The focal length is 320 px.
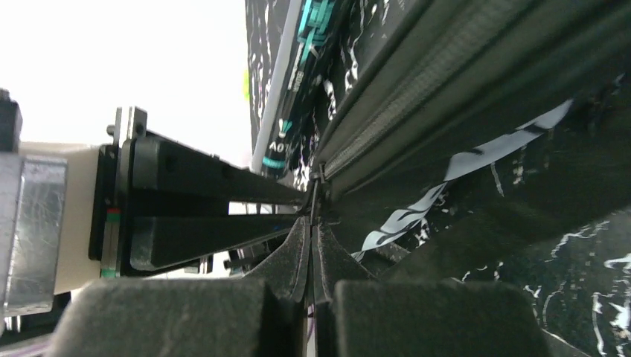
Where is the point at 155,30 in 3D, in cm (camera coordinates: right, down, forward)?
(-32.6, -30.6, 64.6)

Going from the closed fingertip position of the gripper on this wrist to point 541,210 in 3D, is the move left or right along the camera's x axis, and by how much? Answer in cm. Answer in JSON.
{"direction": "right", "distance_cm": 16.6}

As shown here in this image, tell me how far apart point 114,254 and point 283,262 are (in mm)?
83

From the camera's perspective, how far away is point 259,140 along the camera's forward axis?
0.531 metres

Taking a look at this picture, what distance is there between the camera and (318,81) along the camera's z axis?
43.7 centimetres

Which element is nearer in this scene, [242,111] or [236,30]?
[236,30]

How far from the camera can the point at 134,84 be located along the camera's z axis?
25.74 inches

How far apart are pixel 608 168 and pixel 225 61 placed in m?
0.711

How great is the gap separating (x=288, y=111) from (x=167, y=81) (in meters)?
0.377

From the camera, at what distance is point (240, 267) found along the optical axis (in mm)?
492

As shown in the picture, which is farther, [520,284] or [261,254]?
[261,254]

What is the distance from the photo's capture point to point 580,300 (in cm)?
22.0

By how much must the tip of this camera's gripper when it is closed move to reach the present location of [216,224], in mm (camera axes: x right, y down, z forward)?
(-47, 1, 8)

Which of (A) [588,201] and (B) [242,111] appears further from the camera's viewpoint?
(B) [242,111]

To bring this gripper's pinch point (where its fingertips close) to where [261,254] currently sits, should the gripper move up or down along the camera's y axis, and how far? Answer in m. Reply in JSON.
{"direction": "down", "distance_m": 0.090}

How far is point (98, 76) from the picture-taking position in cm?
62.0

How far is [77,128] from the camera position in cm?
62.6

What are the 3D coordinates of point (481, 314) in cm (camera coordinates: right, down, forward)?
(1.6, 1.3, 3.1)

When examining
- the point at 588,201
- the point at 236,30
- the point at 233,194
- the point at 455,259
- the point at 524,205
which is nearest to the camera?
the point at 233,194

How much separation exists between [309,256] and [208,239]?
0.077 m

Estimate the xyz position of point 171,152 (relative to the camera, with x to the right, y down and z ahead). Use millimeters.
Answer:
(-62, -13, 138)

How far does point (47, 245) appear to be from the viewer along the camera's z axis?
0.361 feet

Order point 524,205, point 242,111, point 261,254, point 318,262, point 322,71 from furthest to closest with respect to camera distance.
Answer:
point 242,111 > point 261,254 > point 322,71 > point 524,205 > point 318,262

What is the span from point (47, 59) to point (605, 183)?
79.8 centimetres

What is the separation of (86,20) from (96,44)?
0.041 meters

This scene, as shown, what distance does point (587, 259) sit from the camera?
0.212 m

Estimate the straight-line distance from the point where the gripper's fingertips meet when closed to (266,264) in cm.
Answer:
6.1
